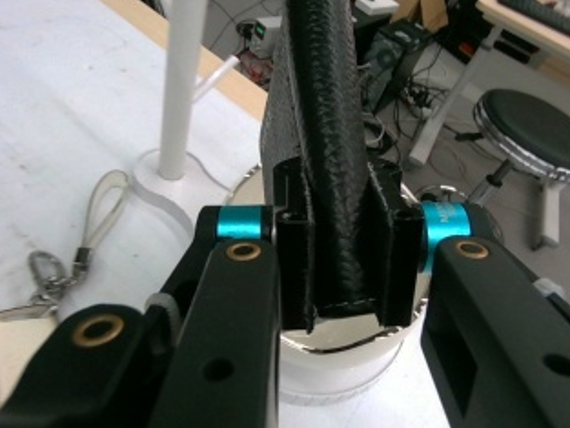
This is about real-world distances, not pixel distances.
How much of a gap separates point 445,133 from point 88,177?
5.887ft

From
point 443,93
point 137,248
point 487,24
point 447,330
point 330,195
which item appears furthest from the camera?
point 487,24

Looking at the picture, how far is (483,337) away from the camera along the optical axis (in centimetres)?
5.7

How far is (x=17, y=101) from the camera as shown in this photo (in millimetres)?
354

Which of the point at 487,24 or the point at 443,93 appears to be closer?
the point at 443,93

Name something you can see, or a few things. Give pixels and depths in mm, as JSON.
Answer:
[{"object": "wallet", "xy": [328, 132], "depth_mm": 100}]

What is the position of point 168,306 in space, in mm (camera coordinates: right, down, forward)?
(-20, 16, 71)

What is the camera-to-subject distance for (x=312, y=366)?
214mm

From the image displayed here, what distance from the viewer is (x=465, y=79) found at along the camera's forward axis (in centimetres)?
156.8

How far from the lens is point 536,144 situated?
2.846 feet

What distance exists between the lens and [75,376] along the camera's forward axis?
5.1 centimetres

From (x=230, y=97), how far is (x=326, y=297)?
0.39 meters

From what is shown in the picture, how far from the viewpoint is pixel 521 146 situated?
87.2cm

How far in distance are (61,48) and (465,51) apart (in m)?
2.72

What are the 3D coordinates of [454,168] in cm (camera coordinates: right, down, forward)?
(72.8, -19.6, 166.5)

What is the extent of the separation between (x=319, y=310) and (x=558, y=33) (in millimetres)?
1417

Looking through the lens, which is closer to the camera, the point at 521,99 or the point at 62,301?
the point at 62,301

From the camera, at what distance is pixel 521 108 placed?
3.170 feet
